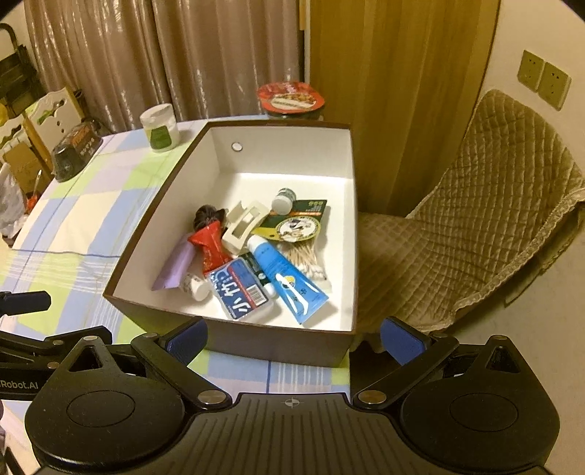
- Tell me the distance between the brown box at (x=278, y=345) and the green card at (x=311, y=210). In inches, please. Tell me briefly.
- Best guess: 9.2 inches.
- Tell me the distance between the spot at pixel (x=113, y=299) and the spot at pixel (x=380, y=126). In inches, please. Tell me briefly.
- Best guess: 29.9 inches.
- Tell me the distance between the spot at pixel (x=91, y=113) and the spot at pixel (x=189, y=126). In inches, please. Tell me briefly.
- Best guess: 56.8 inches.
- Tell me the distance between the spot at pixel (x=430, y=167) and the spot at pixel (x=479, y=388). In inches, please. Tell me briefly.
- Best guess: 36.0 inches.
